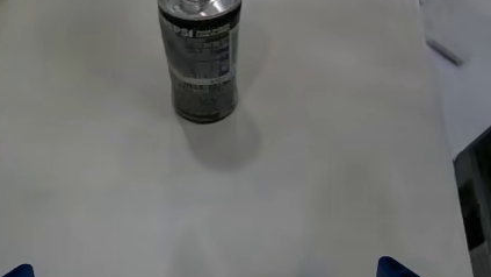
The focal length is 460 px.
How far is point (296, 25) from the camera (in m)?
0.407
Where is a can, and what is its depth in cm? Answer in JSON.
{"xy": [197, 15], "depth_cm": 26.3}
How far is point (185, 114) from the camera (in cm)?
34.1
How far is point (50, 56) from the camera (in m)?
0.393
